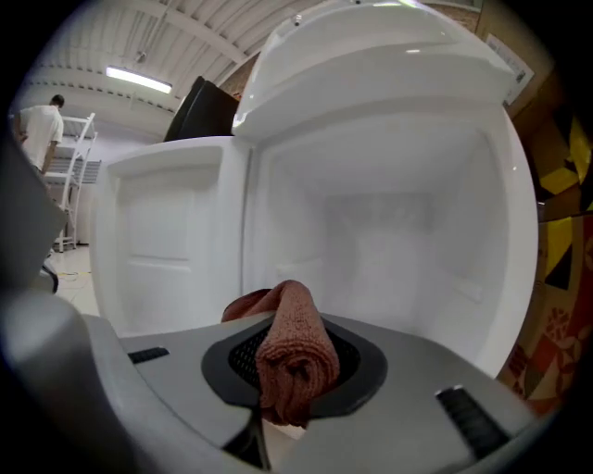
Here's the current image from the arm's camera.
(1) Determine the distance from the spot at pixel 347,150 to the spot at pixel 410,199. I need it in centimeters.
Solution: 16.3 cm
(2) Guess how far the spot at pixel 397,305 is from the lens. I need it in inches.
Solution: 8.4 in
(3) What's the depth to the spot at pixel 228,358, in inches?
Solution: 1.7 in
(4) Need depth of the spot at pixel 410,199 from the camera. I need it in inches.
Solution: 8.2 in
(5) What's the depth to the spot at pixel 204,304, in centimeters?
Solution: 17.2 cm
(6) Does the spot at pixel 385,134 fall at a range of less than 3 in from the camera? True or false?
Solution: false
